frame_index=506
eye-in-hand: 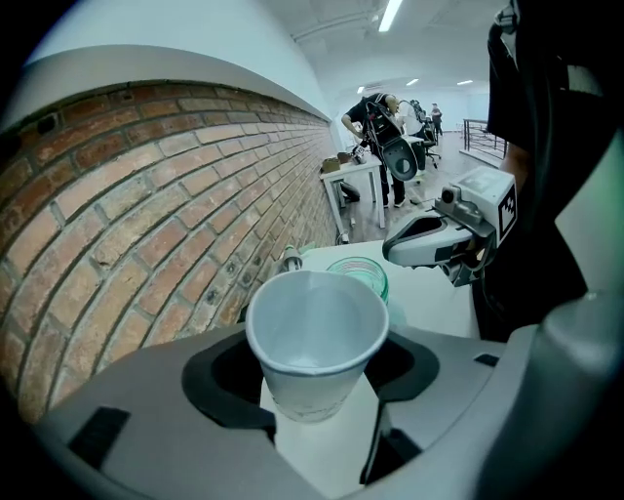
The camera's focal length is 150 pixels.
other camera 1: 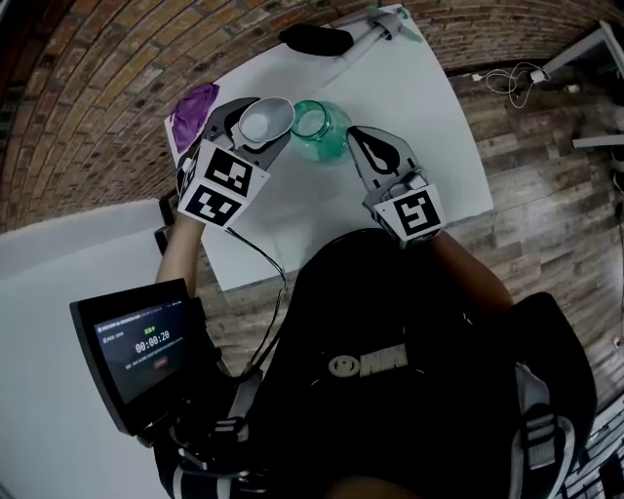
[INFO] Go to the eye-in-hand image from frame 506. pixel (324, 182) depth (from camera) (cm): 143.2
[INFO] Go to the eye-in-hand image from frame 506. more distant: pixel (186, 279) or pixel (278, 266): pixel (278, 266)
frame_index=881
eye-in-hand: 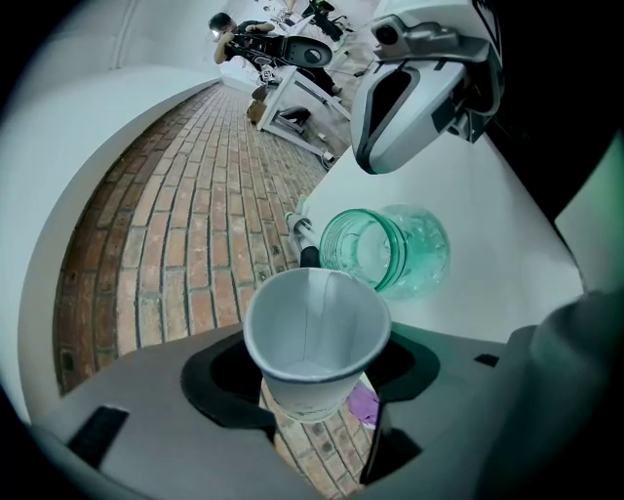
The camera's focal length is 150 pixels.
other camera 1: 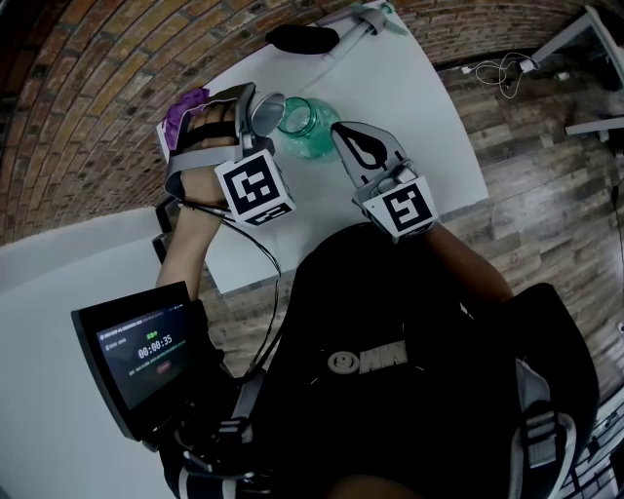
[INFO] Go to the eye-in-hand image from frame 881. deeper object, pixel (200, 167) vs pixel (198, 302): pixel (200, 167)
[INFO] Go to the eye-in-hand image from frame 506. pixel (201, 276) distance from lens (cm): 29.4
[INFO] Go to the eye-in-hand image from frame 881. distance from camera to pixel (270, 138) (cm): 106.6
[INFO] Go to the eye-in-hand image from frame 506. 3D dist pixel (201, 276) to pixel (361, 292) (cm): 35.3
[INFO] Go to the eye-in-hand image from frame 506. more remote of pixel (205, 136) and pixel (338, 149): pixel (338, 149)
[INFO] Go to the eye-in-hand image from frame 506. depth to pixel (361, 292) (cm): 10.4
